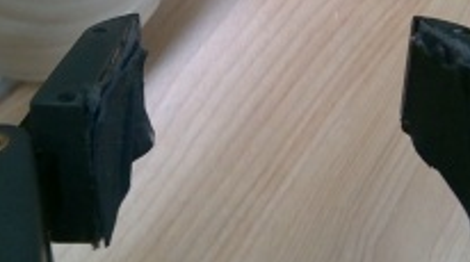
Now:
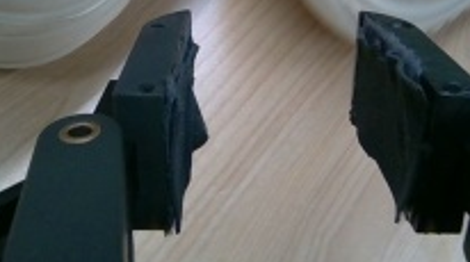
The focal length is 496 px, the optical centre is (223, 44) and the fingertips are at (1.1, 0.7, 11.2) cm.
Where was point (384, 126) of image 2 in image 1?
[450, 136]
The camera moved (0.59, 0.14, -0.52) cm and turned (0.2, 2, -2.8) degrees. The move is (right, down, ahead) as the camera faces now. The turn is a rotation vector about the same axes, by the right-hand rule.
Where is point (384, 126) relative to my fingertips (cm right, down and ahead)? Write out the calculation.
Same point in image 1: (450, 136)
Lens distortion: small
Without the rotation = (450, 136) rotated by (-0.2, -2, 2.8) degrees = (425, 147)
Parallax in x = 425 - 384 = 41 px
Pixels from centre = 425 - 223 = 202 px
Depth = (focal length × move right - pixels from centre × move ahead) / parallax = (496 × 0.59 - 202 × (-0.52)) / 41 = (292.64 - (-105.04)) / 41 = 397.68 / 41 = 9.7 cm
Right of the camera = (x - centre x) × depth / focal length = (384 - 223) × 9.7 / 496 = 3.1 cm
Down from the camera = (y - centre y) × depth / focal length = (126 - 44) × 9.7 / 496 = 1.6 cm
From the fingertips = (right, down, depth) - fingertips = (3.1, 1.6, 9.7) - (1.1, 0.7, 11.2) = (2.0, 0.9, -1.5) cm
Between the fingers? maybe
